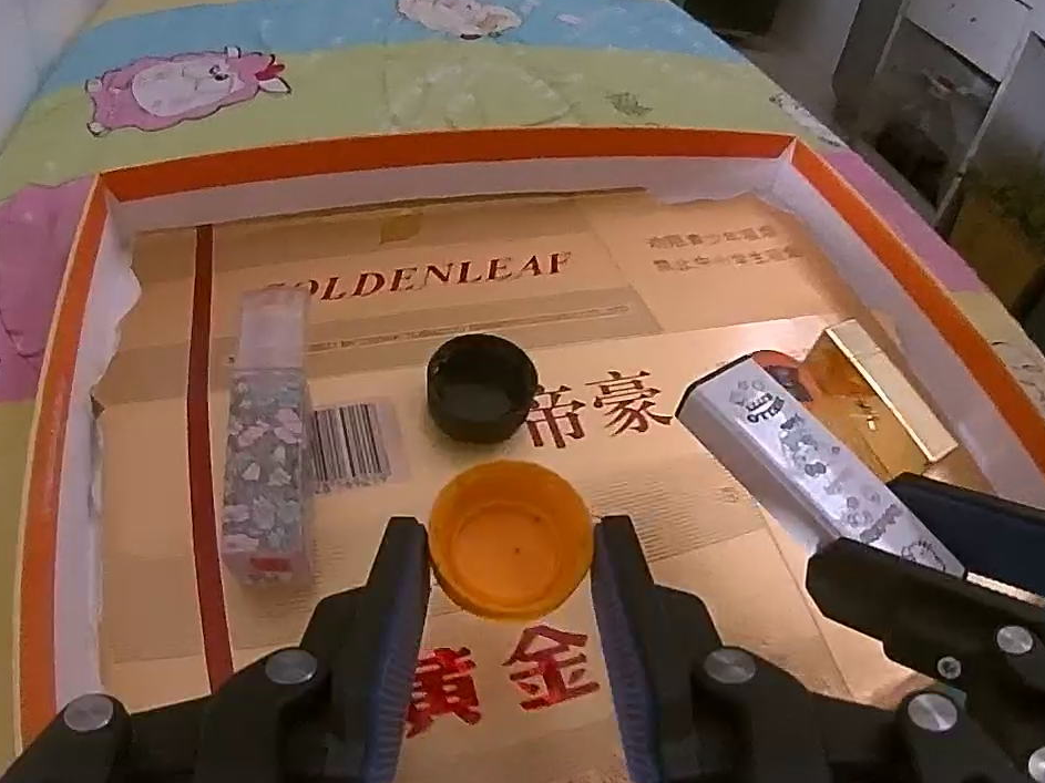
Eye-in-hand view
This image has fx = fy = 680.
Suppose a haze effect is added that grows stronger toward the bottom of the picture; which of the yellow-orange cap located at [511, 534] or the black cap located at [480, 379] looks hazier?
=> the yellow-orange cap
Is `depth(the black cap located at [480, 379]) - depth(the yellow-orange cap located at [511, 534])` negative or positive?
=> positive
With two side-by-side cameras at this spot, which would have the bigger pixel offset between views: the black cap located at [480, 379] or the yellow-orange cap located at [511, 534]?
=> the yellow-orange cap
